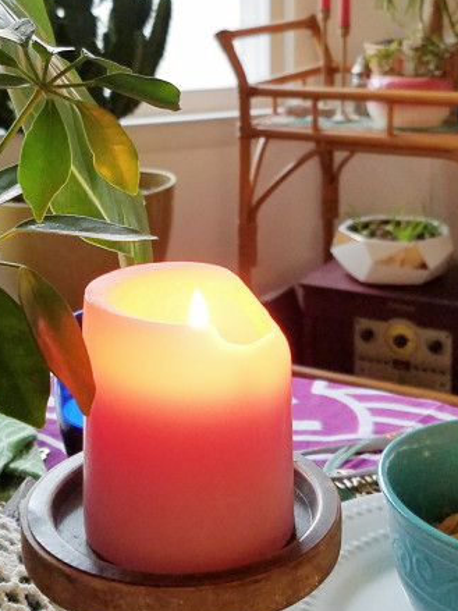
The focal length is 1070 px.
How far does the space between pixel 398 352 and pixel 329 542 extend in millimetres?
1684

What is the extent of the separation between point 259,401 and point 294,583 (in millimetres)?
59

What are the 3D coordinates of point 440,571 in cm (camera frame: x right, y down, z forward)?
(10, 13, 53)

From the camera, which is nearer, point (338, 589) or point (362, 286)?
point (338, 589)

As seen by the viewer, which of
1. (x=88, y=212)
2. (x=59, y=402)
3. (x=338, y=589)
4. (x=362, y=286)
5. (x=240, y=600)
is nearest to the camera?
(x=240, y=600)

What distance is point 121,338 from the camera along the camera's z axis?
0.35m

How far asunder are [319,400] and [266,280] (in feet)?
4.72

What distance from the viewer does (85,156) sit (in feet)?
1.30

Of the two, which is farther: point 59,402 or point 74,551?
point 59,402

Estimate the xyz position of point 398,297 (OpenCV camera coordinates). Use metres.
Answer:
(0.31, -0.02, 1.99)

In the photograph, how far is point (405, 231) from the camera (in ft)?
6.77

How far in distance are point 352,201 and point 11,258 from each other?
115cm

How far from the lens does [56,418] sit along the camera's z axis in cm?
98

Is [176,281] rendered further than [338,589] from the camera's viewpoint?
No

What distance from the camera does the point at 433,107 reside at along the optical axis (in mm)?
1829

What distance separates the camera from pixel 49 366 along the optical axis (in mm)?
356

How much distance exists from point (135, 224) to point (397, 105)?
144cm

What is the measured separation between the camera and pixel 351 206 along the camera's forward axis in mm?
2472

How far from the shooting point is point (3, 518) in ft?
1.73

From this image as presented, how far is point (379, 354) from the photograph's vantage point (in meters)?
2.05

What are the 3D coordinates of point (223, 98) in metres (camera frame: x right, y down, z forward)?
(-0.01, -0.47, 2.36)

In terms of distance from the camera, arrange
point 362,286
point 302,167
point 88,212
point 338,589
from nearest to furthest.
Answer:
point 88,212 → point 338,589 → point 362,286 → point 302,167

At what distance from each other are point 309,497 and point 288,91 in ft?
4.83
